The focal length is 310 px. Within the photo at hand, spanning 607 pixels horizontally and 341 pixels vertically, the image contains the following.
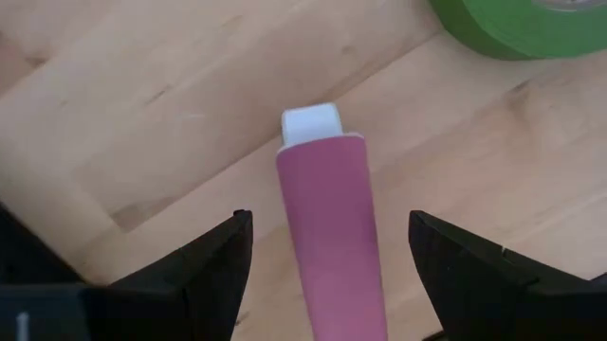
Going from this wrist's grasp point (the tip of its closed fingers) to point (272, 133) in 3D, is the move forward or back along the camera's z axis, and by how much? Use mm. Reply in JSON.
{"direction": "forward", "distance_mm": 58}

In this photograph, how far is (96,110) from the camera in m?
0.16

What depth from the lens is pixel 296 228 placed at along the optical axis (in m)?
0.11

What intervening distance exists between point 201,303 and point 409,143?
0.14 meters

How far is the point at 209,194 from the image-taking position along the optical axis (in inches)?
7.01

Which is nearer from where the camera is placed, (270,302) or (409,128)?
(409,128)

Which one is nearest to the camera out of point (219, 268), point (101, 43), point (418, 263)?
point (219, 268)

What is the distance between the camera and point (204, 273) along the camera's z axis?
66 millimetres

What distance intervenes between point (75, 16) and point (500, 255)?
194 millimetres

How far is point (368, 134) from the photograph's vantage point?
0.562ft

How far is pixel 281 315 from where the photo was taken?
214 mm

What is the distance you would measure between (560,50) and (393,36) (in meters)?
0.07

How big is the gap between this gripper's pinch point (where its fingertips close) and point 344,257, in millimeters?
13

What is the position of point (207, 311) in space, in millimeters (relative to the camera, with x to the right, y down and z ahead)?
(-22, 31, 68)

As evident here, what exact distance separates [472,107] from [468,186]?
4.8 centimetres

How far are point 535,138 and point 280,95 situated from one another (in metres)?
0.15

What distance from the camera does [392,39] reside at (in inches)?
6.11

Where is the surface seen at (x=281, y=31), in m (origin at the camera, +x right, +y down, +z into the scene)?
(-0.012, -0.070, 0.151)

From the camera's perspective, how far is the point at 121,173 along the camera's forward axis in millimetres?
170

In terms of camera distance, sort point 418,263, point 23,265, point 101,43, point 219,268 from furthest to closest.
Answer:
point 23,265, point 101,43, point 418,263, point 219,268

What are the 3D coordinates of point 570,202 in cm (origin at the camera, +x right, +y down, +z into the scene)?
(17.1, 1.8, 19.6)

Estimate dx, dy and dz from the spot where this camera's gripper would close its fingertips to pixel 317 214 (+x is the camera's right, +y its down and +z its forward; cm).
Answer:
(-0.6, -0.6, -0.7)

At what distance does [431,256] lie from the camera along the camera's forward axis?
0.09 meters

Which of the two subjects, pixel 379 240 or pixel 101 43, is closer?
pixel 101 43

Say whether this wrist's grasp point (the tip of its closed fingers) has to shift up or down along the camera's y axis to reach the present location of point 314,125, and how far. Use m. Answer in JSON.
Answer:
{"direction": "up", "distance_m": 0.044}

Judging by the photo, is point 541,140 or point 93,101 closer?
point 93,101
